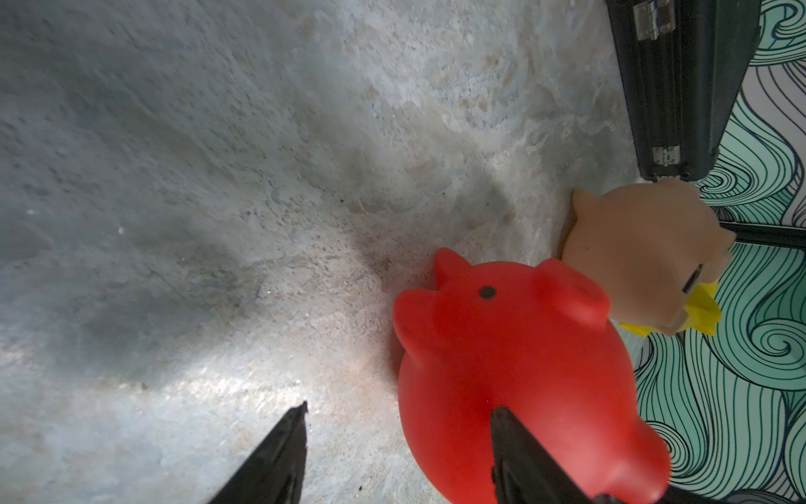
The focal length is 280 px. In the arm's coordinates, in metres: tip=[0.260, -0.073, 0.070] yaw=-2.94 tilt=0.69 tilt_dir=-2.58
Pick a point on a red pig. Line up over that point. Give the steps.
Red pig: pixel (510, 338)
Where the gripper would land: (319, 336)
Gap right in the picture ≈ 0.050 m
Gap up in the picture ≈ 0.015 m
Picture right, in the arm's axes = (cos(yaw), sin(yaw)) = (cos(-2.94), sin(-2.94)) = (-0.980, -0.200)
Picture up, in the arm's axes = (-sin(yaw), cos(yaw)) = (0.200, -0.980)
Move = gap right · picture right + gap up · picture up = 0.050 · (-0.980, -0.200) + 0.015 · (0.200, -0.980) = (-0.046, -0.025) m
New position = tip + move = (0.260, -0.073) + (-0.046, -0.025) = (0.214, -0.098) m
Distance to move = √((-0.046)² + (-0.025)²) = 0.052 m
Already lined up (within 0.02 m)? 0.052 ≥ 0.02, so no
